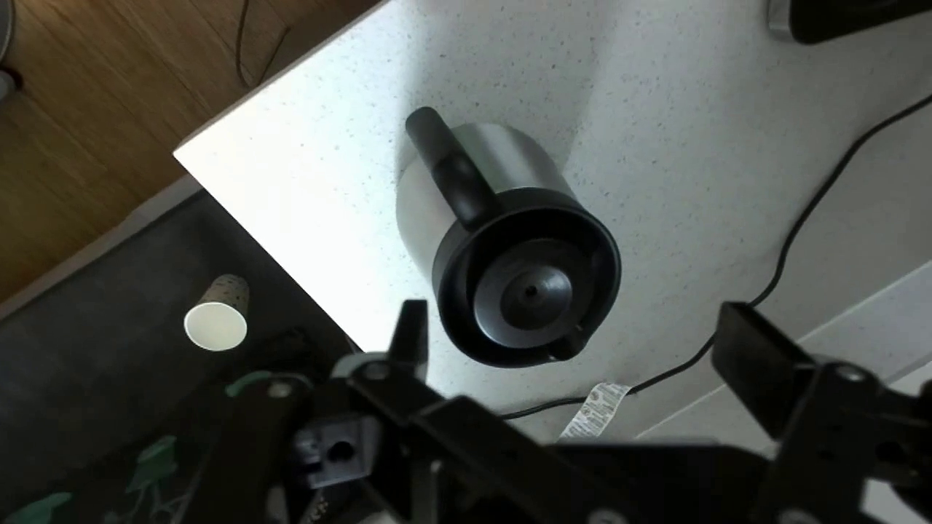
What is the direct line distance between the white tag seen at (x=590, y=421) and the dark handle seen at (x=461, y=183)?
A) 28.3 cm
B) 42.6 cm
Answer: B
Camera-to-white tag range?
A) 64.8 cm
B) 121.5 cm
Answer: A
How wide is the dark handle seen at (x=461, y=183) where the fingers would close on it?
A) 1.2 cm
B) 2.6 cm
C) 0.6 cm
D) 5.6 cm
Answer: B
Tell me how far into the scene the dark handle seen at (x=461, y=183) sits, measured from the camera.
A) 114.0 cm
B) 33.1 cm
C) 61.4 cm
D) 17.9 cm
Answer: B
